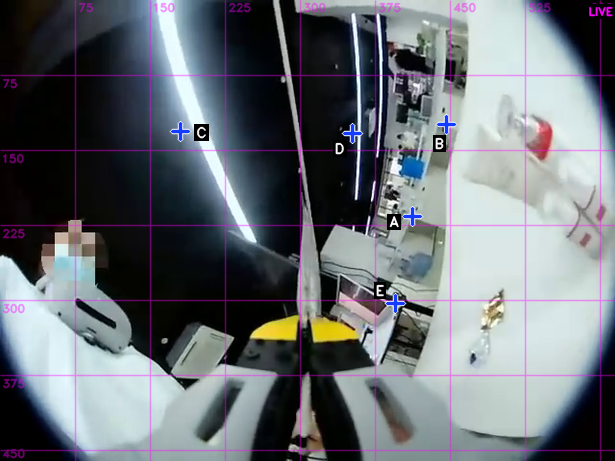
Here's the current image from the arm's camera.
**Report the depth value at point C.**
The camera is 1.45 m from point C.

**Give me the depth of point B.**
Maybe 1.59 m.

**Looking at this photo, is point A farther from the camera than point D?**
no

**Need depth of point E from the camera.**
0.64 m, roughly.

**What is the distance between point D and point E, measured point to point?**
I'd say 4.44 m.

